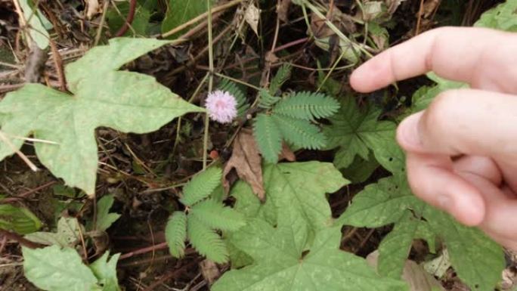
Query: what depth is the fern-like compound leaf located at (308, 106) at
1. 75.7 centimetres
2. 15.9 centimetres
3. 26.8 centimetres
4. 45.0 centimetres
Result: 4.
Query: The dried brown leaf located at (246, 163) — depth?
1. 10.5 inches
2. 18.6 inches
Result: 2.
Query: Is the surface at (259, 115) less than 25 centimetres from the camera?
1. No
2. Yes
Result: 1.
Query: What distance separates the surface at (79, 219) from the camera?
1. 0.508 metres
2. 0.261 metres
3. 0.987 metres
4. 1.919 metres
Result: 1.
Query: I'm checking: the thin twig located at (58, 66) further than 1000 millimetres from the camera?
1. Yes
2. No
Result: 2.
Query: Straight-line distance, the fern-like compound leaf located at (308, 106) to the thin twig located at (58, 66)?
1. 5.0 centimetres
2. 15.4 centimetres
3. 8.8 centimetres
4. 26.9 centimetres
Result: 2.
